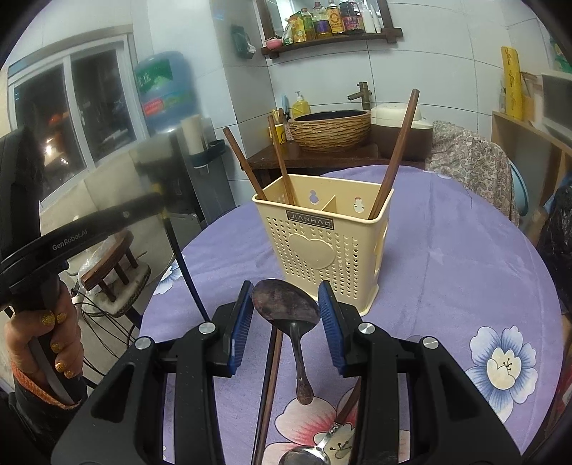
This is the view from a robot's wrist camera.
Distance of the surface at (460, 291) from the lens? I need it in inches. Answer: Depth: 9.3 in.
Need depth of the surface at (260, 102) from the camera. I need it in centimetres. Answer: It's roughly 105.4 cm from the lens.
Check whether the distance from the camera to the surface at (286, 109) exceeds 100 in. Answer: Nope
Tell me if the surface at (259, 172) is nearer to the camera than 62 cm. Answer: Nope
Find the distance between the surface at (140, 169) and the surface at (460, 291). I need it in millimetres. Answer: Roughly 1334 mm.
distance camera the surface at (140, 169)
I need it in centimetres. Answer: The depth is 96.2 cm.
